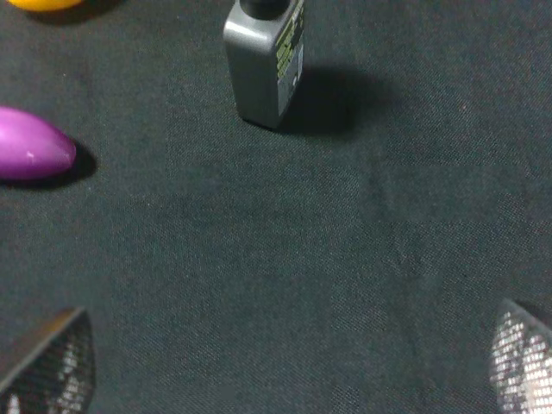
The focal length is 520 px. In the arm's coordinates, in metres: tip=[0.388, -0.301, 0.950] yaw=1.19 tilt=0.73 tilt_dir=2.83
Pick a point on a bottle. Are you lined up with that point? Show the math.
Bottle: pixel (263, 29)
Where the gripper would land if it went straight down: (302, 377)
Offset right in the picture ≈ -0.019 m
Offset up in the picture ≈ 0.200 m
Picture right, in the arm's axes = (cos(yaw), sin(yaw)) = (cos(1.19), sin(1.19)) = (0.372, 0.928)
Picture up, in the arm's axes = (-sin(yaw), cos(yaw)) = (-0.928, 0.372)
Move = offset right × picture right + offset up × picture up = -0.019 × (0.372, 0.928) + 0.200 × (-0.928, 0.372) = (-0.193, 0.057) m
Goal = tip + move = (0.388, -0.301) + (-0.193, 0.057) = (0.195, -0.244) m
Distance to move = √((-0.193)² + 0.057²) = 0.201 m
Lined up (within 0.02 m)? 0.201 ≥ 0.02, so no
